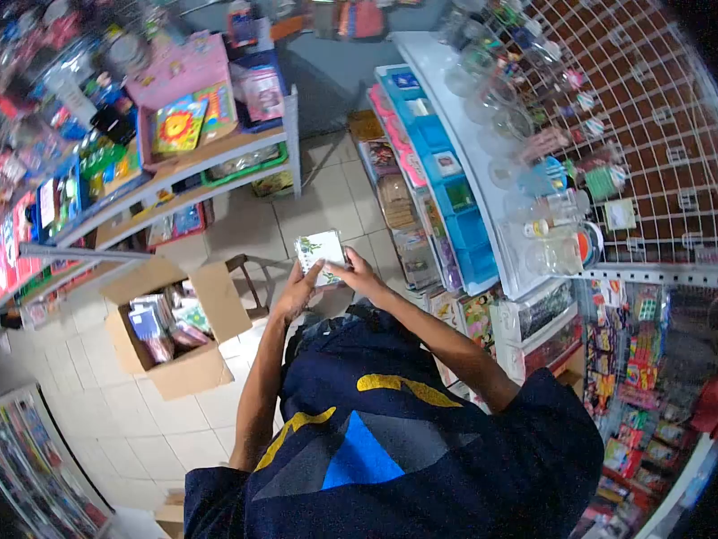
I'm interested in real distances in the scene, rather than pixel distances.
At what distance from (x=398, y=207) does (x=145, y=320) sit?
1136 millimetres

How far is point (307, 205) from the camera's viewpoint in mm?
1334

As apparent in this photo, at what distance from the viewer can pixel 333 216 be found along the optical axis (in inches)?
53.35

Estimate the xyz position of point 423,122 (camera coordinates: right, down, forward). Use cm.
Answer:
(22.2, -48.2, 80.3)

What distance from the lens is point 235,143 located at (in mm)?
607

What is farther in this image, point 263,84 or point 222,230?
point 222,230

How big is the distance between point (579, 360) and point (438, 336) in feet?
2.756

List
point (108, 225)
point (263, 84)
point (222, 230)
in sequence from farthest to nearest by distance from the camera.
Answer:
point (222, 230) > point (108, 225) > point (263, 84)

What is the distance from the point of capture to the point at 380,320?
500 millimetres

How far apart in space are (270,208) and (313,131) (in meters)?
0.477

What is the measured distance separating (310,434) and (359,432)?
2.44 inches

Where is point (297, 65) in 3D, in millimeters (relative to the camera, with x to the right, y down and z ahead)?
(-323, -1179, 1251)

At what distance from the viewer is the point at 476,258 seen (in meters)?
0.872

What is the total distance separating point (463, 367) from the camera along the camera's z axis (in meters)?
0.403

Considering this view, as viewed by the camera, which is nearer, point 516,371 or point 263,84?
point 263,84

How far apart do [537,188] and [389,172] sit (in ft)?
2.586

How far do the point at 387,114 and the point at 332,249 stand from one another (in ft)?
2.447

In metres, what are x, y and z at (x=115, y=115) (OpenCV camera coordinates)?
(-0.666, -0.443, 0.450)

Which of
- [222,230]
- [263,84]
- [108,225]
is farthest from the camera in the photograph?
[222,230]

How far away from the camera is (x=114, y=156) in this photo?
49.1cm

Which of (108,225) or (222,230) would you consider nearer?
(108,225)

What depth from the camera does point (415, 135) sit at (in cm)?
79.6

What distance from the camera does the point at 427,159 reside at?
0.804 metres
